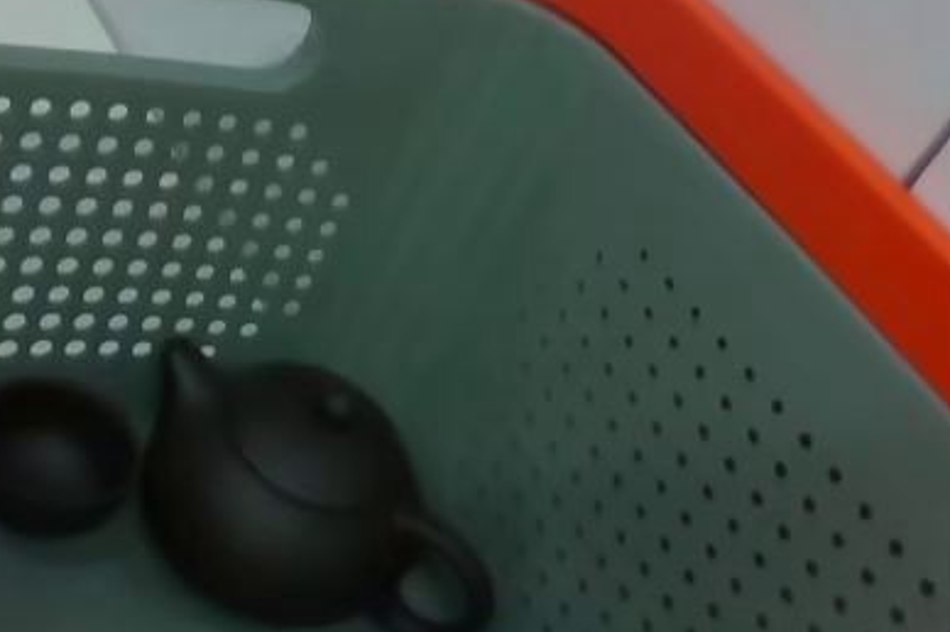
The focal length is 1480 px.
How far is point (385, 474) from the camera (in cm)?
40.7
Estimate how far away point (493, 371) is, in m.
0.418
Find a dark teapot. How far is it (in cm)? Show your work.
Location: (277, 483)
Opposite edges: (144, 464), (449, 527)
Size in pixels = sqrt((449 - 144)**2 + (527 - 464)**2) = 311 px
Physical size ~ 8.7 cm
Depth = focal length * physical size / size in pixels = 1480 * 8.7 / 311 = 41.4 cm
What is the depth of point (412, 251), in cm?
41.6
